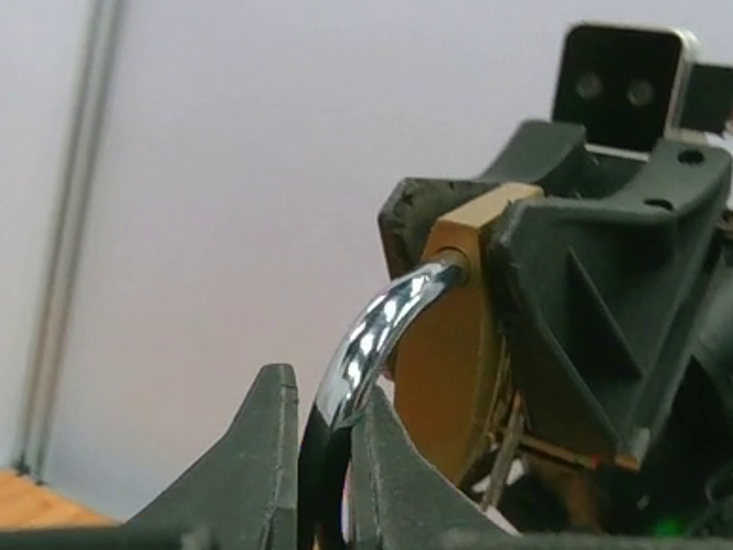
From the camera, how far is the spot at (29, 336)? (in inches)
36.5
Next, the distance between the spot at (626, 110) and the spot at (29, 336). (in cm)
81.8
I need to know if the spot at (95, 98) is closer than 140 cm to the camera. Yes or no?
yes
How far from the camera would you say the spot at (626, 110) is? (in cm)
27.6
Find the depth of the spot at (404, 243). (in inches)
6.8
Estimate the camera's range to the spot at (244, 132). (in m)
0.865
